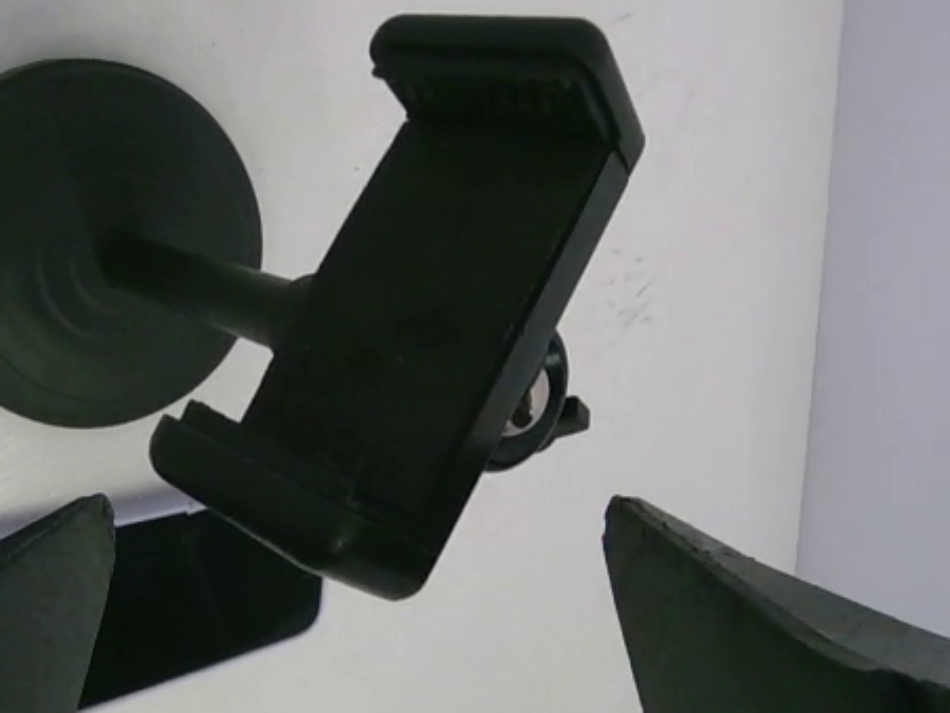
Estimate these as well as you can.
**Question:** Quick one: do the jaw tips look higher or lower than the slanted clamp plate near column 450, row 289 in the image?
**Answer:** In the image, the jaw tips appear lower than the slanted clamp plate near column 450, row 289.

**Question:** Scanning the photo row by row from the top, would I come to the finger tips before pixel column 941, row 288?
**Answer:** No.

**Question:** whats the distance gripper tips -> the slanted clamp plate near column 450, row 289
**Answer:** The gap is 2.1 in.

